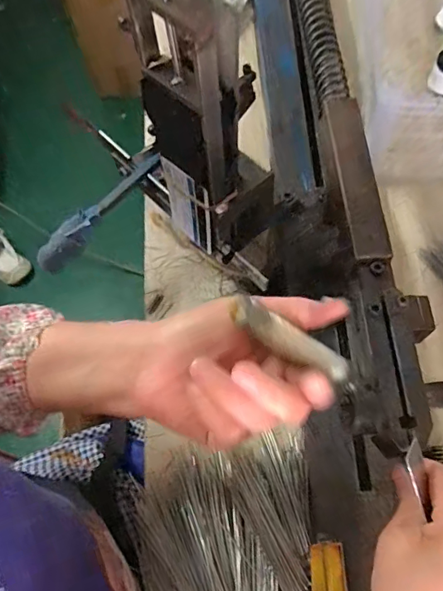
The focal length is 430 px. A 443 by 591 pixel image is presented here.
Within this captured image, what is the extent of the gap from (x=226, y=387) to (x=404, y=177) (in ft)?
1.45

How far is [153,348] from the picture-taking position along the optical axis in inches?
10.08

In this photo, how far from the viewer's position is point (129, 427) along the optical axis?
549 millimetres

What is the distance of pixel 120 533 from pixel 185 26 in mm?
386

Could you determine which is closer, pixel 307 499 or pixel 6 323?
pixel 6 323

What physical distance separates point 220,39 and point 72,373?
0.22 meters

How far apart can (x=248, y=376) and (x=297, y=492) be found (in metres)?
0.22

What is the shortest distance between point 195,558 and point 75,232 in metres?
0.32

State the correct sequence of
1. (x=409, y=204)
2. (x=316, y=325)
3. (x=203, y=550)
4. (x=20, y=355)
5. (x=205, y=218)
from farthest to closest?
1. (x=409, y=204)
2. (x=205, y=218)
3. (x=203, y=550)
4. (x=20, y=355)
5. (x=316, y=325)

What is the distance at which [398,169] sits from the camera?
1.784 feet

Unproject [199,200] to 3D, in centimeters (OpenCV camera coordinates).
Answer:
(-1.6, -7.2, 39.5)

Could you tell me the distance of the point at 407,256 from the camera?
49.8cm

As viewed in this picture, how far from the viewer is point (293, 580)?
0.32 metres

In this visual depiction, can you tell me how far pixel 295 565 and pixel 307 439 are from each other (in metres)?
0.11

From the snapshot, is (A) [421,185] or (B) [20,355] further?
(A) [421,185]

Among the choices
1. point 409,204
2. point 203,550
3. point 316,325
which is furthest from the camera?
point 409,204

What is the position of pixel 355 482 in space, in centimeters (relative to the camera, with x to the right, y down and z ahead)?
(12.1, 16.9, 34.8)

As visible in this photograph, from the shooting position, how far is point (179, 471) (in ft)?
1.28

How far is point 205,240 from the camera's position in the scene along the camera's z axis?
0.44 m

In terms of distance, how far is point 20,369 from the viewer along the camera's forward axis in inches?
11.45

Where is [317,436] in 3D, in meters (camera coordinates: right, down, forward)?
(0.092, 0.136, 0.380)

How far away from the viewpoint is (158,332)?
0.854 ft
